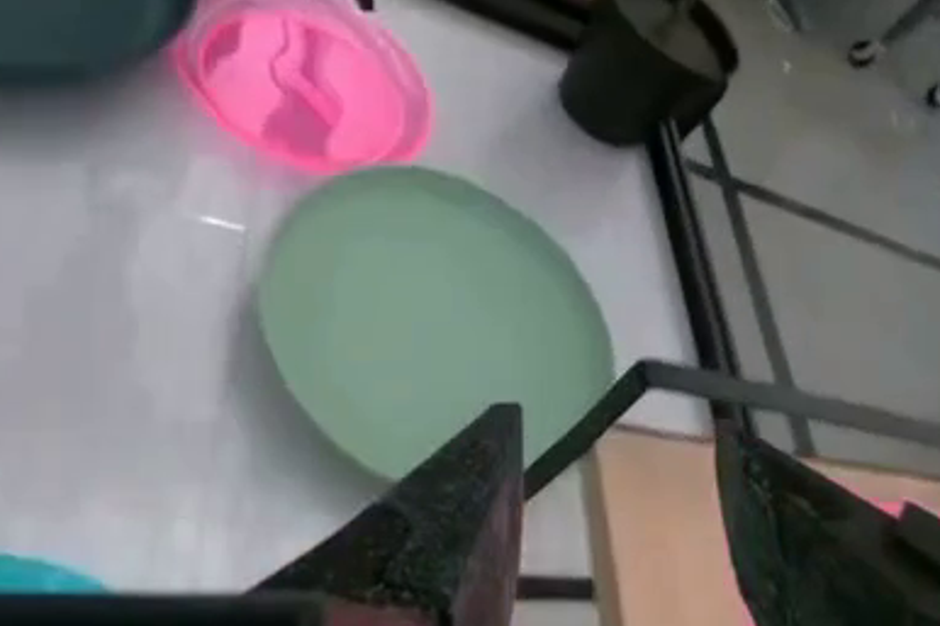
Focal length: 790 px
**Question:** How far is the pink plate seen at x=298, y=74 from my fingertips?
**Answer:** About 0.433 metres

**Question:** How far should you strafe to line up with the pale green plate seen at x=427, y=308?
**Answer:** 0.069 metres to the left

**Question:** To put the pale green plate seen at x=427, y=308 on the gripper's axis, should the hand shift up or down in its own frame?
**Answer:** Down

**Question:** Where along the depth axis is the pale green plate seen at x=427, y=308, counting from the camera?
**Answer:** About 0.437 metres

